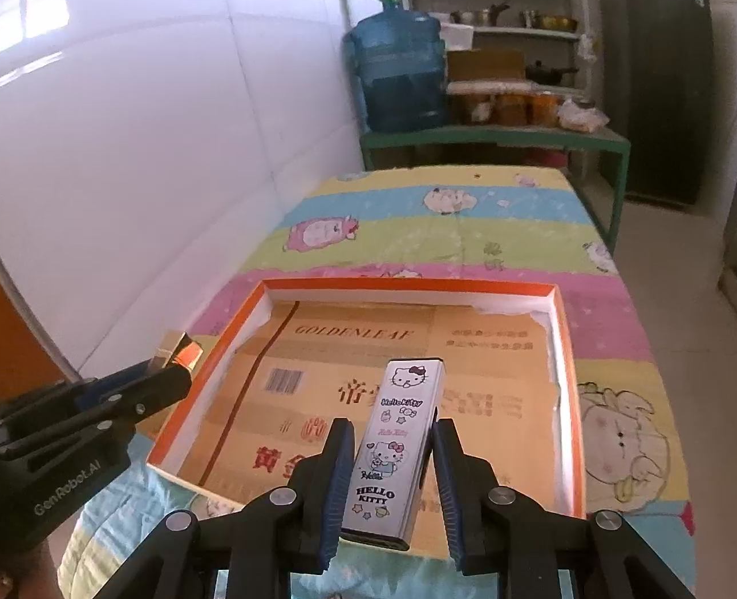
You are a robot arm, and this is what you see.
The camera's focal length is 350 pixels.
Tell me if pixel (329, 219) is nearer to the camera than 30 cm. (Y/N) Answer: N
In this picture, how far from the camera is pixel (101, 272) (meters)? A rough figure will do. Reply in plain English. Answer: From where the picture was taken, pixel (101, 272) is about 0.28 m away.
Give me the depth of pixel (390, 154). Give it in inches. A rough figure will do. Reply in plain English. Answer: Along the camera's viewing axis, pixel (390, 154) is 48 in out.
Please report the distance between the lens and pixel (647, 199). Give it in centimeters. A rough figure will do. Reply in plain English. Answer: Looking through the camera, pixel (647, 199) is about 153 cm away.
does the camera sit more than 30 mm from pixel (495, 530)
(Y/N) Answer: Y
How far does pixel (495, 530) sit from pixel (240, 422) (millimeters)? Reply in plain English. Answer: The distance of pixel (240, 422) from pixel (495, 530) is about 252 mm.
